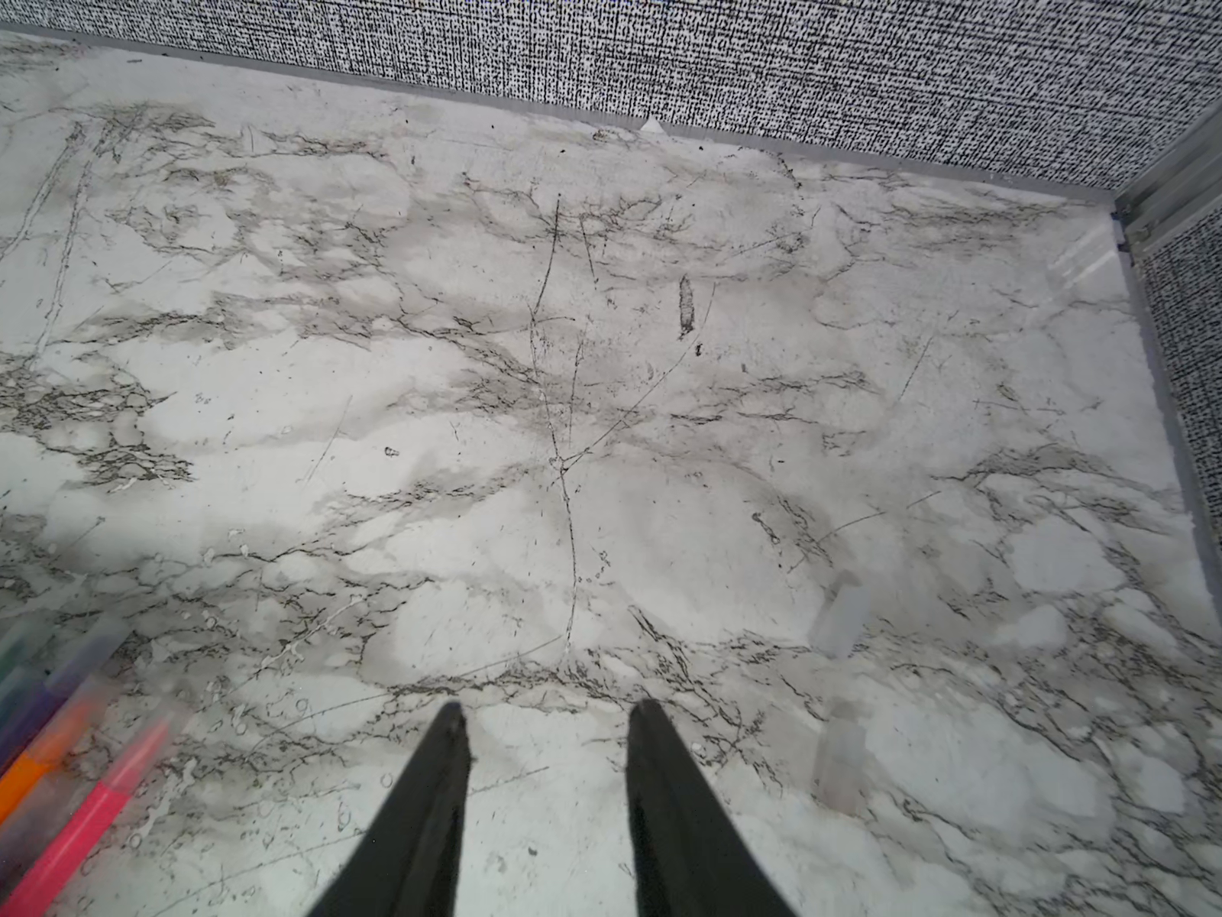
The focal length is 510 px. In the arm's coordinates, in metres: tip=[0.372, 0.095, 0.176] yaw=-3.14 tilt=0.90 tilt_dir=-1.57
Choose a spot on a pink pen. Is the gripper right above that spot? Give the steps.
Pink pen: pixel (69, 848)
Spot straight below the gripper: (551, 716)
Gap right in the image ~ -0.206 m
Gap up in the image ~ -0.050 m
Image right, in the arm's axes = (cos(yaw), sin(yaw)) = (cos(-3.14), sin(-3.14)) = (-1.000, -0.002)
Image up, in the arm's axes = (-sin(yaw), cos(yaw)) = (0.002, -1.000)
Move = gap right * image right + gap up * image up = -0.206 * (-1.000, -0.002) + (-0.050) * (0.002, -1.000) = (0.206, 0.050) m
Target = tip + move = (0.372, 0.095) + (0.206, 0.050) = (0.578, 0.145) m
Distance to move = sqrt(0.206**2 + 0.050**2) = 0.212 m
Lined up (within 0.02 m)? 0.212 >= 0.02, so no
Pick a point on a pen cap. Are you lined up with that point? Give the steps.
Pen cap: pixel (79, 714)
Spot straight below the gripper: (551, 716)
Gap right in the image ~ -0.216 m
Gap up in the image ~ -0.002 m
Image right, in the arm's axes = (cos(yaw), sin(yaw)) = (cos(-3.14), sin(-3.14)) = (-1.000, -0.002)
Image up, in the arm's axes = (-sin(yaw), cos(yaw)) = (0.002, -1.000)
Move = gap right * image right + gap up * image up = -0.216 * (-1.000, -0.002) + (-0.002) * (0.002, -1.000) = (0.216, 0.002) m
Target = tip + move = (0.372, 0.095) + (0.216, 0.002) = (0.588, 0.097) m
Distance to move = sqrt(0.216**2 + 0.002**2) = 0.216 m
Lined up (within 0.02 m)? 0.216 >= 0.02, so no
